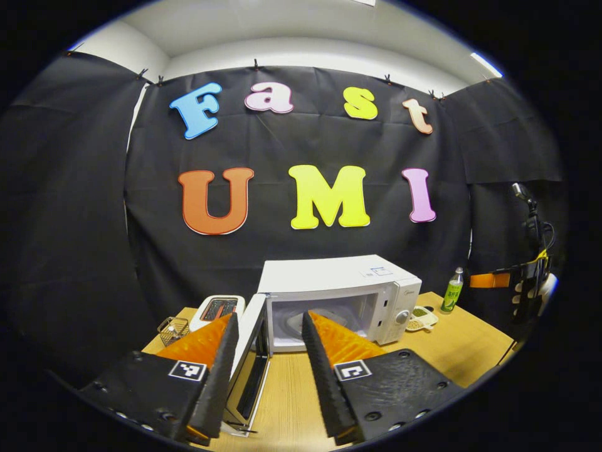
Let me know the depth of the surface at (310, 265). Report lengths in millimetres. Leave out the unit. 565
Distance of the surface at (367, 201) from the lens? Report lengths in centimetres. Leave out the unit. 81.5
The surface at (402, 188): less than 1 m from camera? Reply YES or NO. YES.
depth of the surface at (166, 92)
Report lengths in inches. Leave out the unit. 23.7
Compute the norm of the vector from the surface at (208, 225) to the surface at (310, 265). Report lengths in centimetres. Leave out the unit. 41.6
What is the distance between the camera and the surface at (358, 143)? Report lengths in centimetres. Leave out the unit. 80.7
